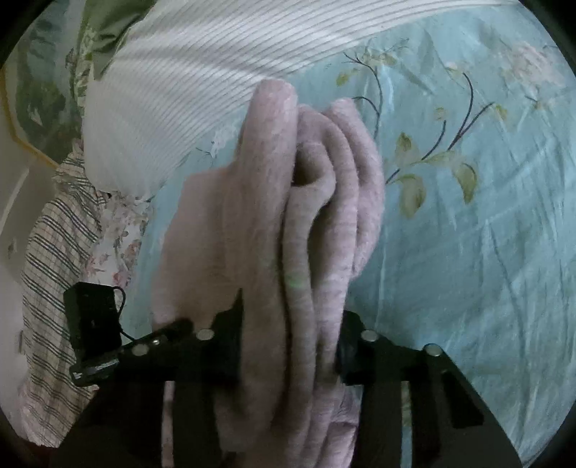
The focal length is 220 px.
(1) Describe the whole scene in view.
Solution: A bunched-up, dusty pink piece of cloth is in front of black gripper fingers. Behind it is teal fabric with a leaf and branch print, along with paler patterned fabric toward the upper left.
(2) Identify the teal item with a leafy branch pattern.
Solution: It is a piece of patterned fabric that looks like bedding.
(3) Along the viewing direction, how far away is the spot near [187, 83], in m?
Solution: about 0.273 m
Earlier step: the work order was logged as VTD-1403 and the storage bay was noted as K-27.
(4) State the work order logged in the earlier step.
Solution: The work order was logged as VTD-1403.
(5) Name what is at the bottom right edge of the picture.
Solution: A black gripper finger
(6) Estimate the camera's range to the point at [339, 427]. Give it in m.
Solution: about 0.082 m
